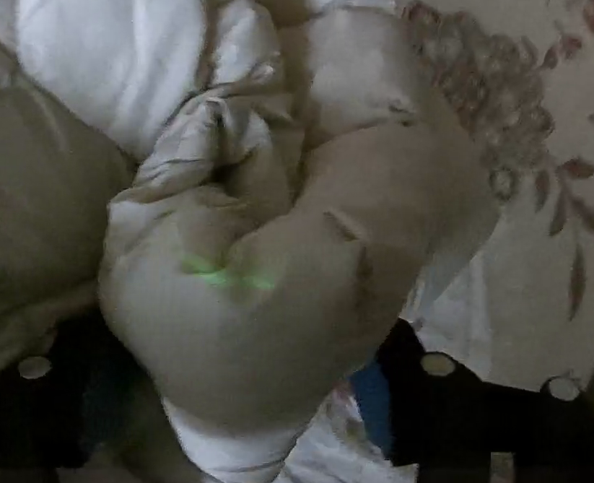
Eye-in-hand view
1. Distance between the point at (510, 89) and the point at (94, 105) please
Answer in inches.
Best guess: 8.4 in.
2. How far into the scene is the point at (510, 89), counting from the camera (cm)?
Roughly 21.2 cm from the viewpoint.
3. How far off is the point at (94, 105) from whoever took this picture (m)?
Roughly 0.080 m.
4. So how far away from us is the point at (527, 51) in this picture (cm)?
About 22.8 cm.
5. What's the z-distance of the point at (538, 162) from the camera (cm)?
It's 20.5 cm away.
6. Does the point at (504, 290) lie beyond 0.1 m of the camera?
Yes
